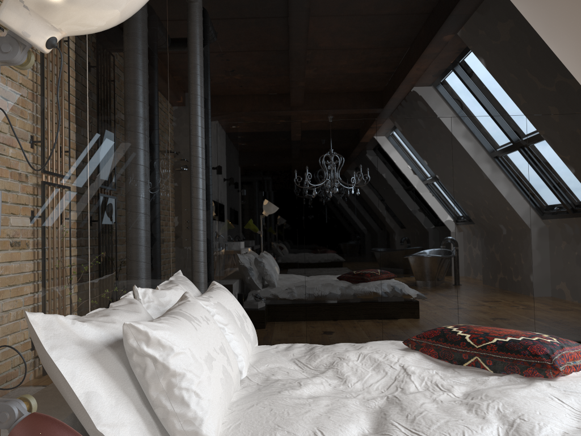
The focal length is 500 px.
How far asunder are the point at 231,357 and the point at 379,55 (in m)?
3.46

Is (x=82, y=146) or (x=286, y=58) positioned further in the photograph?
(x=286, y=58)

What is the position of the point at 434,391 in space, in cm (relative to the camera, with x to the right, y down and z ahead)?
(56, 67, 196)

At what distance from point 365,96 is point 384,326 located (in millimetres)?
2023

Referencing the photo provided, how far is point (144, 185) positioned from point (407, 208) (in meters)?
2.39

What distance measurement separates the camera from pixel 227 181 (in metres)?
4.43

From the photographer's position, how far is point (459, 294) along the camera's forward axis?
4.38 meters

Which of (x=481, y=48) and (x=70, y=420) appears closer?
(x=70, y=420)

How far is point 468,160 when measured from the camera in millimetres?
4422

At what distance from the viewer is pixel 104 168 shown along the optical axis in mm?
2296

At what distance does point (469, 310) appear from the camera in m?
4.38

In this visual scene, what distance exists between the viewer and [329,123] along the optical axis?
4440 millimetres

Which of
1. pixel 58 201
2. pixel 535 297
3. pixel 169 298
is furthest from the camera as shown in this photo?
pixel 535 297

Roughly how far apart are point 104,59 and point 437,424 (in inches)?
80.9

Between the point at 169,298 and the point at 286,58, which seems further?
the point at 286,58

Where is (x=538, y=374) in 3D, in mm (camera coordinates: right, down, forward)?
(981, 619, 1992)

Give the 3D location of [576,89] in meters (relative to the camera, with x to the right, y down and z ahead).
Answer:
(2.53, -1.13, 4.44)

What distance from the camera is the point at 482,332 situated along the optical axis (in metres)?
2.30

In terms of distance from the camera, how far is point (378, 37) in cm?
447

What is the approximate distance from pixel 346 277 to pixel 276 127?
1461 mm

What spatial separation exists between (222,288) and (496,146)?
2974mm

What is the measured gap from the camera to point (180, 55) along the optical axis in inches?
176

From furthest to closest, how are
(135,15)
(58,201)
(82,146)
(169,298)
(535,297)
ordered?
(535,297), (135,15), (169,298), (82,146), (58,201)
